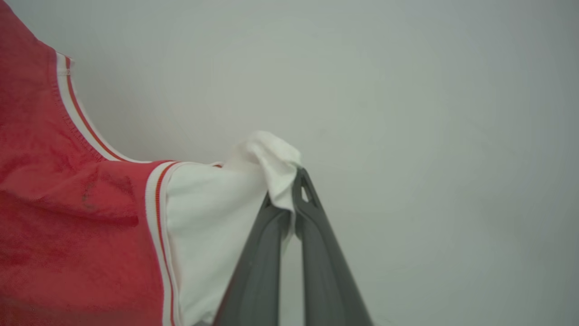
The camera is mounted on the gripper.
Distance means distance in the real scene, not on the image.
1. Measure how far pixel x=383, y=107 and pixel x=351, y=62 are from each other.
2.7 in
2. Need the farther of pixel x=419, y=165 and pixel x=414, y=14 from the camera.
pixel x=419, y=165
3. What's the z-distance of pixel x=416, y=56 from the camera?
10.0 in
